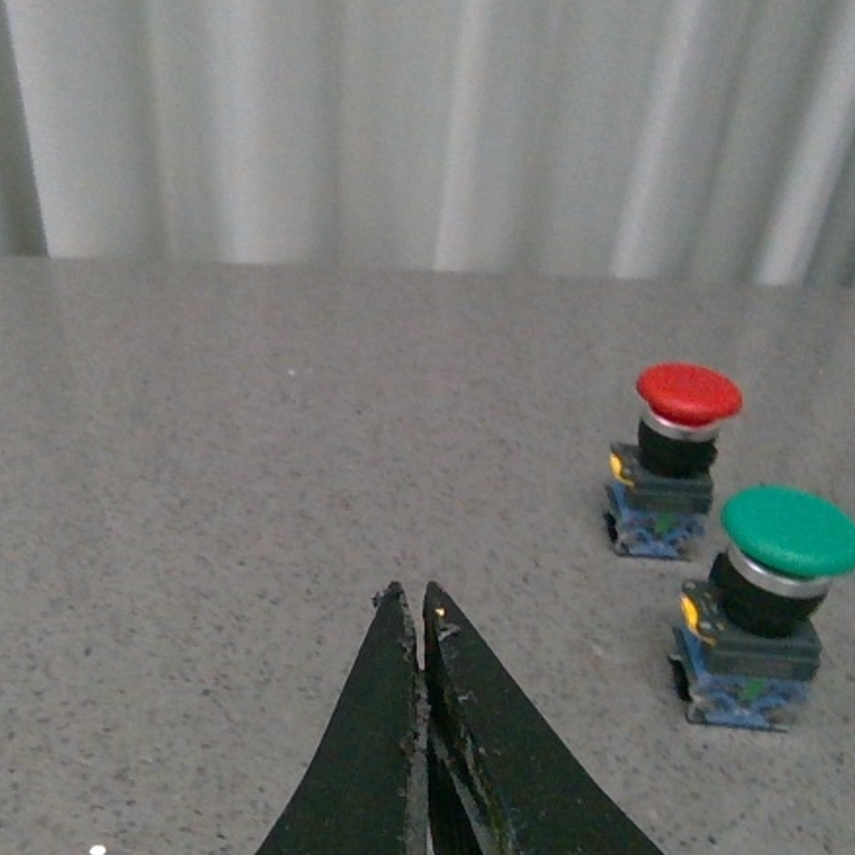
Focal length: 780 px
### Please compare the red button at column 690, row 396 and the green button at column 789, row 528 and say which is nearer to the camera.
the green button

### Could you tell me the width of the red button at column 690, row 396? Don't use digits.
four centimetres

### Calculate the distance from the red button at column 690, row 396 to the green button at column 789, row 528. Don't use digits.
eight centimetres

